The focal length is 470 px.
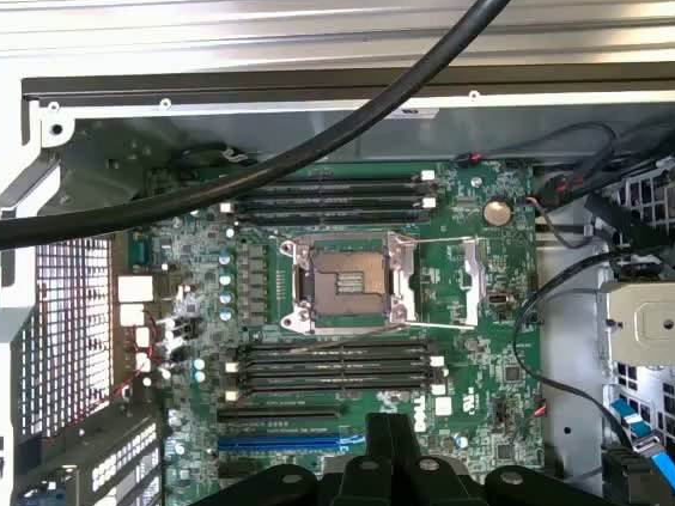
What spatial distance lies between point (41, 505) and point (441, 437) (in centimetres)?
25.2

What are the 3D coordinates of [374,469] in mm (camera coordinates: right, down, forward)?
(8, 50, 109)

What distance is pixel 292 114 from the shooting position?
0.714 feet

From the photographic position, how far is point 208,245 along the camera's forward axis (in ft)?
1.186

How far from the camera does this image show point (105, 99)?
0.212 m

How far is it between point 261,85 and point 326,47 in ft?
0.646

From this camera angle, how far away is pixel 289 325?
1.171 ft

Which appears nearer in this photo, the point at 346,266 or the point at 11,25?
the point at 346,266

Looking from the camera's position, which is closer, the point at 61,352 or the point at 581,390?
the point at 61,352

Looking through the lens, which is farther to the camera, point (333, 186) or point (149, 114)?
point (333, 186)

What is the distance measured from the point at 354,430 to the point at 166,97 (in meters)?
0.263

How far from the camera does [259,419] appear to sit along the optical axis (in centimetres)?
35.1

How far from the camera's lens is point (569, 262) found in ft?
1.197

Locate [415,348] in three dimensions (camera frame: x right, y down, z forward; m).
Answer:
(0.059, 0.072, 0.351)

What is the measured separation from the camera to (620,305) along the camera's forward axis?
0.267m

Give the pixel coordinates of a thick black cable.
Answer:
(330,138)

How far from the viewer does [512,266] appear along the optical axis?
1.161 feet

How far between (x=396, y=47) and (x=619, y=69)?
0.205 metres
